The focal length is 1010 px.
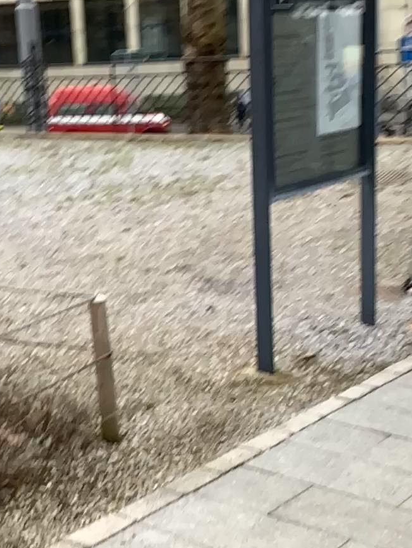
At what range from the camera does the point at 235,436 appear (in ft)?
13.1

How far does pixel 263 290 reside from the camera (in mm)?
4703

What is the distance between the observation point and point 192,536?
313 cm

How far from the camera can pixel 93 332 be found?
13.3 feet

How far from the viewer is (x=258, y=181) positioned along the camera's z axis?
4.69 meters

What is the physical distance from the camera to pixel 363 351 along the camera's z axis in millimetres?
5034
